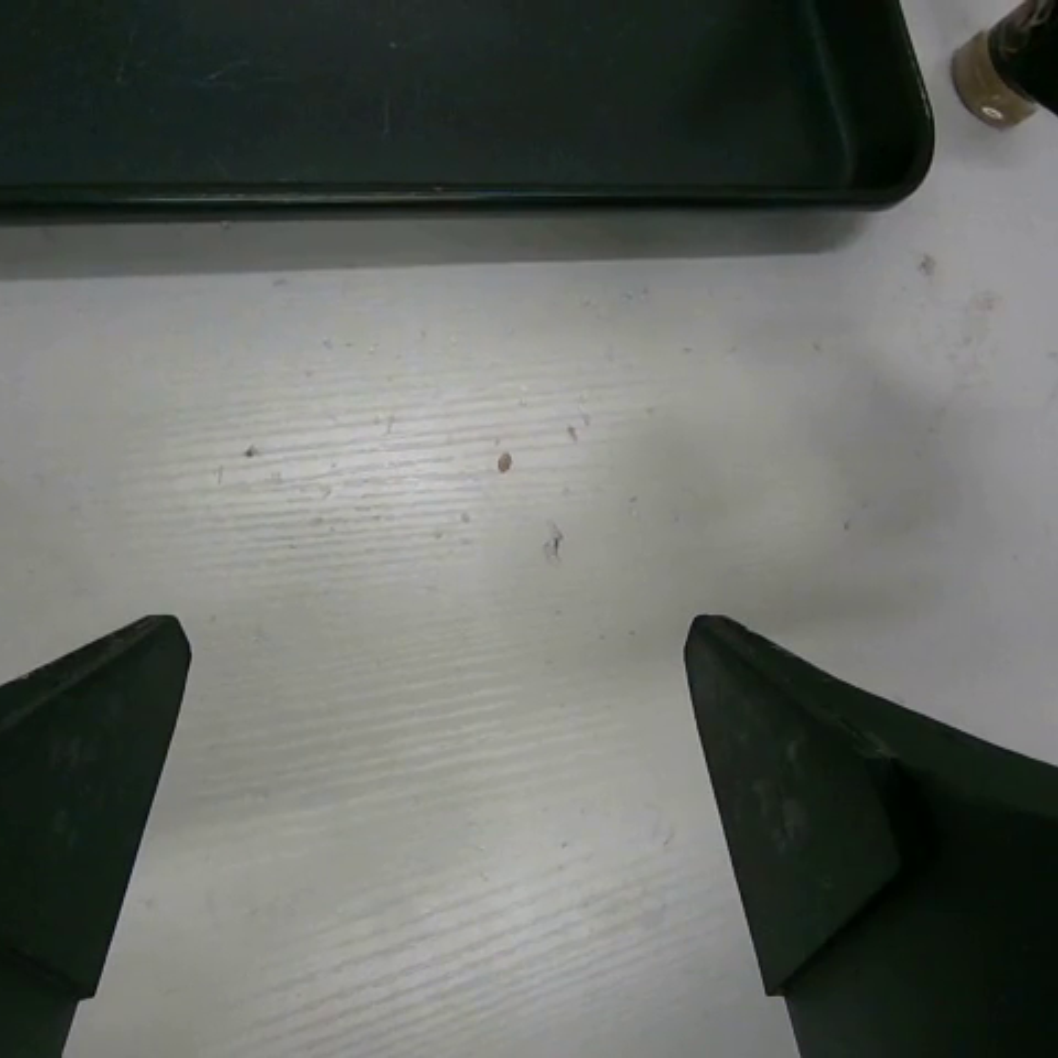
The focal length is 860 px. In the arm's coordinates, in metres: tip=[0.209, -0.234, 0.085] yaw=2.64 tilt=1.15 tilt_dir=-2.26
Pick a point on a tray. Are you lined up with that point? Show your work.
Tray: pixel (369, 197)
Going straight down, the gripper lands at: (329, 672)
Error right in the picture ~ 0.000 m
Error up in the picture ~ 0.120 m
Picture right, in the arm's axes = (cos(yaw), sin(yaw)) = (cos(2.64), sin(2.64)) = (-0.877, 0.481)
Picture up, in the arm's axes = (-sin(yaw), cos(yaw)) = (-0.481, -0.877)
Move = error right * picture right + error up * picture up = 0.000 * (-0.877, 0.481) + 0.120 * (-0.481, -0.877) = (-0.058, -0.105) m
New position = tip + move = (0.209, -0.234) + (-0.058, -0.105) = (0.151, -0.339) m
Length of the move = sqrt((-0.058)**2 + (-0.105)**2) = 0.120 m
Lined up (within 0.02 m)? 0.120 >= 0.02, so no
